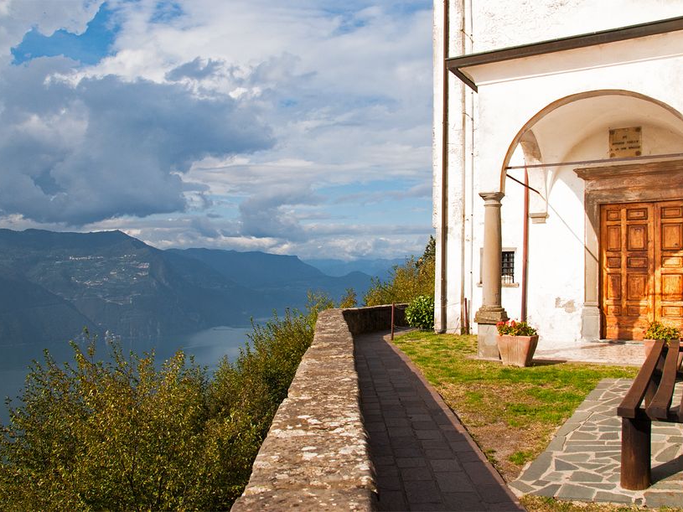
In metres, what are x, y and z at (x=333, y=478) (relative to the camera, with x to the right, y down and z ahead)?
(-0.04, 1.01, 2.80)

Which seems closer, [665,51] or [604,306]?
[665,51]

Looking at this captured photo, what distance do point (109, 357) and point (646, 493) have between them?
27.5 ft

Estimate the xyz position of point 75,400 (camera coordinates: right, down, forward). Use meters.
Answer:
(-3.83, 2.08, 8.85)

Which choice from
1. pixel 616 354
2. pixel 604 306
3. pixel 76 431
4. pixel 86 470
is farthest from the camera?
pixel 604 306

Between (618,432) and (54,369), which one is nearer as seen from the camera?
(618,432)

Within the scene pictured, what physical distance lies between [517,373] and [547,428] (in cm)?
270

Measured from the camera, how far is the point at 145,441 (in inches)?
234

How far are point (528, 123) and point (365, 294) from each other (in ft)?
34.3

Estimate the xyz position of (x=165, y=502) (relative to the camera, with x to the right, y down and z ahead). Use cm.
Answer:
(-153, 214, 533)

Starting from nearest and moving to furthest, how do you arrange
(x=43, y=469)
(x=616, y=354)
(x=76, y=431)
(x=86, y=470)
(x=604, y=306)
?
(x=86, y=470), (x=76, y=431), (x=43, y=469), (x=616, y=354), (x=604, y=306)

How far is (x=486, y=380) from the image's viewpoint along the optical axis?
7.99 meters

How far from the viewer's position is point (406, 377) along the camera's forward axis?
8.30 meters

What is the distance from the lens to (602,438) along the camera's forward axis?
17.7ft

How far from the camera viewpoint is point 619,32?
28.0 feet

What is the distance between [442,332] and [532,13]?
684 cm

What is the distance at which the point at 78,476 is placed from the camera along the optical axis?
5.57 m

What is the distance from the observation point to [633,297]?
11760mm

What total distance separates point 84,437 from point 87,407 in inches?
78.4

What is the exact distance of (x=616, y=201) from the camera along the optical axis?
11.8 m

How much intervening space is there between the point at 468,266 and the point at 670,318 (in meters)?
4.11

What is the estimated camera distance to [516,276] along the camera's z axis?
1294cm

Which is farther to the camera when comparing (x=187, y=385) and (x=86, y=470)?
(x=187, y=385)
